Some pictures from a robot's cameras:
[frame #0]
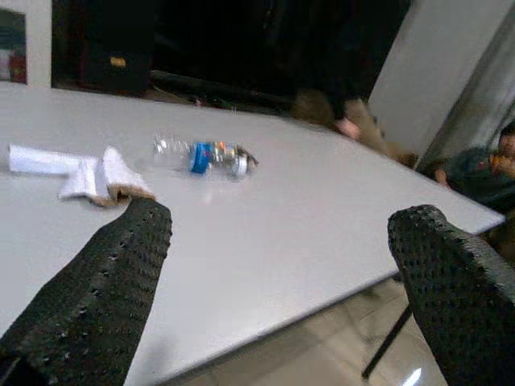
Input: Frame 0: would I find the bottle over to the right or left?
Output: left
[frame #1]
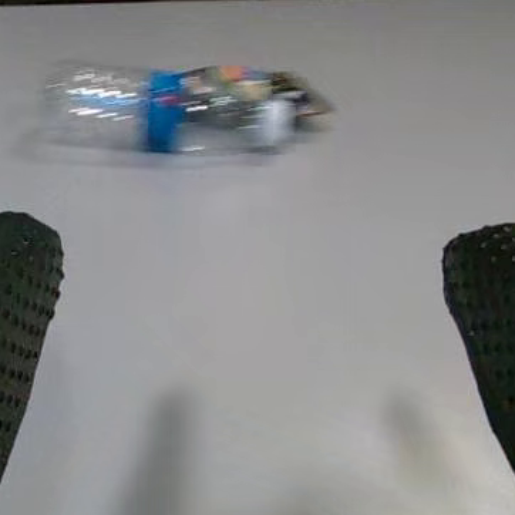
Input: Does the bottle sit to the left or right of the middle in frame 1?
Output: left
